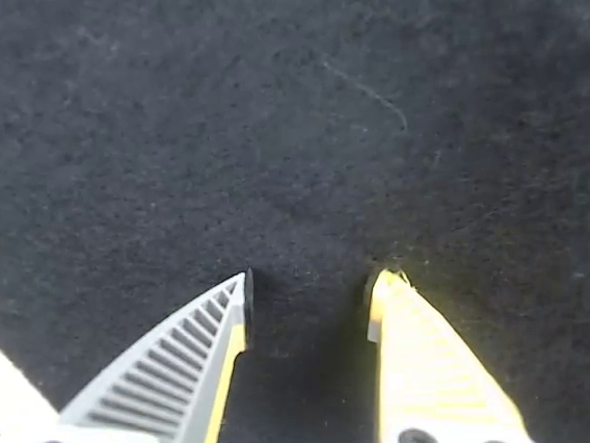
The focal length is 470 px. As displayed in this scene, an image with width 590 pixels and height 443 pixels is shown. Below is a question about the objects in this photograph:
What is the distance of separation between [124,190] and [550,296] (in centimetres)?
13.9

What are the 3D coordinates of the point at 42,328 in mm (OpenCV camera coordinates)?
(-91, 38, 167)

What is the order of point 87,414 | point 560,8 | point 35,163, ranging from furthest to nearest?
point 35,163
point 560,8
point 87,414

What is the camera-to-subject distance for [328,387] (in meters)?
0.159

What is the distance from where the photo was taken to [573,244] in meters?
0.143

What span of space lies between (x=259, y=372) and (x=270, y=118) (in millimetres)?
85

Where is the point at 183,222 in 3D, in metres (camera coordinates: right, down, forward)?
(-0.036, 0.000, 0.152)

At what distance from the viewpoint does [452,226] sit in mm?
144

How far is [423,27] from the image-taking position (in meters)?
0.125

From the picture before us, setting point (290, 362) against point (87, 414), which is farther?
point (290, 362)

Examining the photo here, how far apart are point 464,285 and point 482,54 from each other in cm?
6.9

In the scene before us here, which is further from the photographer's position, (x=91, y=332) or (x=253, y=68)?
(x=91, y=332)

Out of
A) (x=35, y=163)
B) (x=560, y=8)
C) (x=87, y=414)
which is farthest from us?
(x=35, y=163)

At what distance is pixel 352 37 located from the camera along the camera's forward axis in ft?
0.417

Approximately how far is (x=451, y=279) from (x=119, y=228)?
0.358 ft

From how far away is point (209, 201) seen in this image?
148 millimetres

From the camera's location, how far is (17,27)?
0.440ft

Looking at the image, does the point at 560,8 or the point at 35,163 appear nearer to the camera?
the point at 560,8

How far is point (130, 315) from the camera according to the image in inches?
6.26

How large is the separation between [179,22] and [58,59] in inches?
1.50

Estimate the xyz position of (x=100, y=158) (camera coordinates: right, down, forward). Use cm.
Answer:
(-6.1, -2.0, 14.6)

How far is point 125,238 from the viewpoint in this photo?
0.511ft
